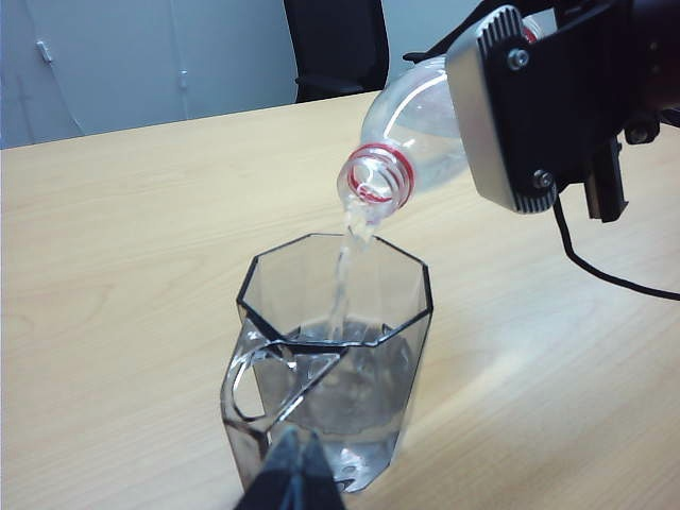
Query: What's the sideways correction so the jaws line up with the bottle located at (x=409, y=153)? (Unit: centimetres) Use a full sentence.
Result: I need to move sideways to line up with the bottle located at (x=409, y=153), and the move is 3.5 cm to the right.
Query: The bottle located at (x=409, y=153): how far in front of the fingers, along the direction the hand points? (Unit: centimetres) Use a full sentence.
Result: The gripper's remaining advance to be level with the bottle located at (x=409, y=153) is 14.6 cm.
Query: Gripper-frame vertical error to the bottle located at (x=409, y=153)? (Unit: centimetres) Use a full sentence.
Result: Measured in the wrist cam image, the bottle located at (x=409, y=153)'s vertical distance from the end effector's aim line is 1.5 cm up.
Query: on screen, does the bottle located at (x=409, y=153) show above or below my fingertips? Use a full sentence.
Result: In the camera image, the bottle located at (x=409, y=153) is above the fingertips.
